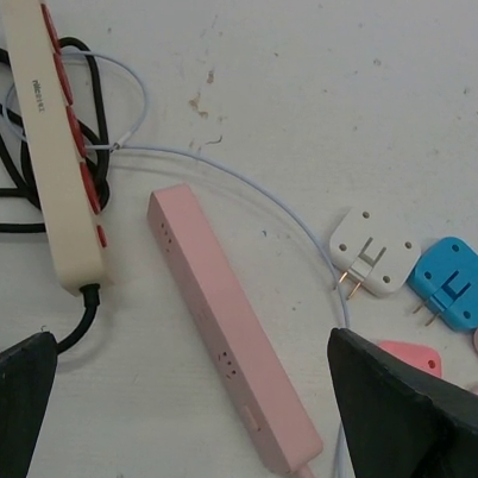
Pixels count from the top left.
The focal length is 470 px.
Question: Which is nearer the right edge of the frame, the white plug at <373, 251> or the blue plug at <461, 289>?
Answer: the blue plug

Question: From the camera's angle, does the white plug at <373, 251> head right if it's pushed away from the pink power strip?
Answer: yes

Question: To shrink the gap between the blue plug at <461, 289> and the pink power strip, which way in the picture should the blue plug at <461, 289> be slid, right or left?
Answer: left

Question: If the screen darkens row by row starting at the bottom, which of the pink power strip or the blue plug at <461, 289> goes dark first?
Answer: the pink power strip

